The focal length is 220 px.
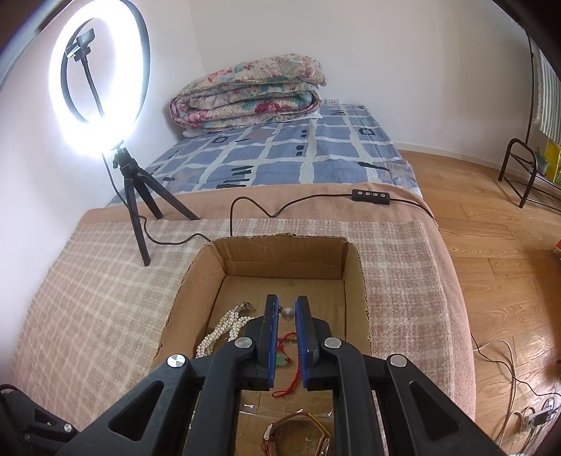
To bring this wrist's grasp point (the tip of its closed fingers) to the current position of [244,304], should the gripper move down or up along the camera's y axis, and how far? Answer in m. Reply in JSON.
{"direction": "down", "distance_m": 0.030}

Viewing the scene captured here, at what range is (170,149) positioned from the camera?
2.983 ft

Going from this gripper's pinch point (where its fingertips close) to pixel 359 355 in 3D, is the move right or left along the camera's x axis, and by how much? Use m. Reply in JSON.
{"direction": "right", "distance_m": 0.028}

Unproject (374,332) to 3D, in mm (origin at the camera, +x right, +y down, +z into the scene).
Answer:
(96, 91, 197)

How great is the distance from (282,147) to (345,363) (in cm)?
65.8

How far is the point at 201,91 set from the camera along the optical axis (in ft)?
2.47

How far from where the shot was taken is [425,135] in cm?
111.1

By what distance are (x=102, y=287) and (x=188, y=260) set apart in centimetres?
20.4

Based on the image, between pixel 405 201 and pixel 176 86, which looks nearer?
pixel 405 201

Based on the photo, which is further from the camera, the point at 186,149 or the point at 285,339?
the point at 186,149

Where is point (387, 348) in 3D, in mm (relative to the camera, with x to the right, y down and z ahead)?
(107, 105, 181)

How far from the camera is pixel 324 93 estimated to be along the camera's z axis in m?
1.10

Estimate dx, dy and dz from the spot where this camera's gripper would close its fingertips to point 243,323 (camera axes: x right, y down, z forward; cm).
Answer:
(-4.2, 4.7, 8.4)

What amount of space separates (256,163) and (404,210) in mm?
406

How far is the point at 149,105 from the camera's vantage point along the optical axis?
730 mm

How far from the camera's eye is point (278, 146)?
25.24 inches

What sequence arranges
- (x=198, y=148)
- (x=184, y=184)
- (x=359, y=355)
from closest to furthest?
(x=359, y=355), (x=184, y=184), (x=198, y=148)

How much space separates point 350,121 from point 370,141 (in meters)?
0.28

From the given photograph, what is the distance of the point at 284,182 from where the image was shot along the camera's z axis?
1.512 feet

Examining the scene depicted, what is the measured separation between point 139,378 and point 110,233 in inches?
15.71

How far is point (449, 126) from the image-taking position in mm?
989

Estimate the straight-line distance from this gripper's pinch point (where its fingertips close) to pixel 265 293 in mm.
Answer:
126

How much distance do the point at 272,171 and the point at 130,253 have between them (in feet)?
1.24

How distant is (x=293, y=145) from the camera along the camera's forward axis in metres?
0.63

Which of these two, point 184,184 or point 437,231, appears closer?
point 437,231

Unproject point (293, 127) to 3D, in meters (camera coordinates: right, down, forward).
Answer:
(0.046, -0.465, 0.773)

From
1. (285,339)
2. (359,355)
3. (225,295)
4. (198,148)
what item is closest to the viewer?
(359,355)
